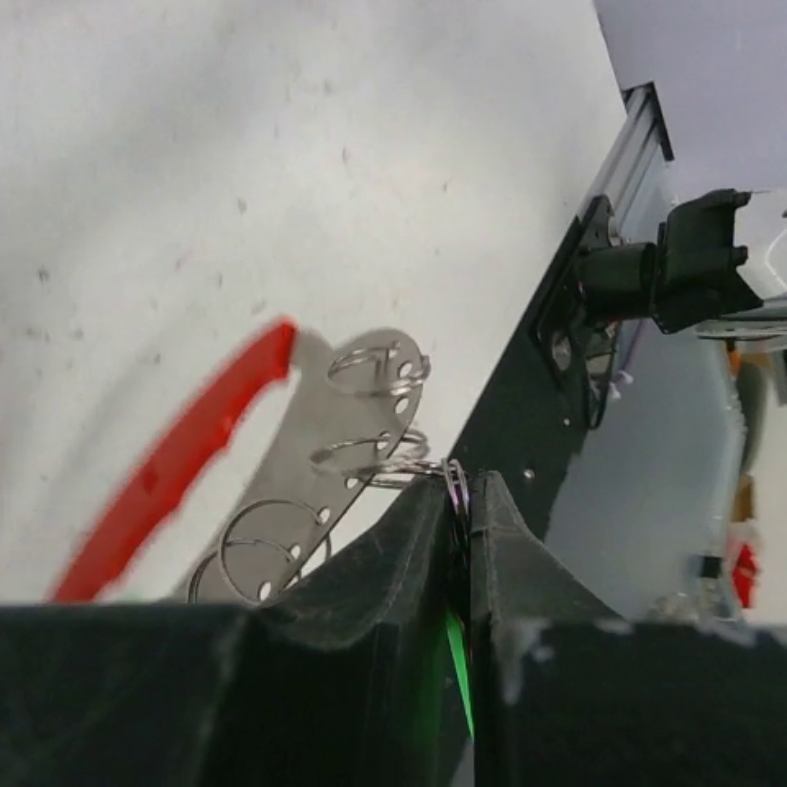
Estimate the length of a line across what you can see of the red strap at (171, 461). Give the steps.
Physical size ≈ 2.1 cm
Opposite edges: (154, 446), (194, 480)
Apparent size = √((194 - 154)² + (480 - 446)²) = 52 px
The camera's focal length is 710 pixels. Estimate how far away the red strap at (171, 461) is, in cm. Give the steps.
Depth = focal length · physical size / apparent size = 710 · 2.1 / 52 = 28.7 cm
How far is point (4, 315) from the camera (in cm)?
23.0
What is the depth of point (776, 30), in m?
0.679
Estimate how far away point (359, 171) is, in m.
0.378
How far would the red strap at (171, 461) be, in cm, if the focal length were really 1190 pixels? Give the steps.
Depth = focal length · physical size / apparent size = 1190 · 2.1 / 52 = 48.1 cm
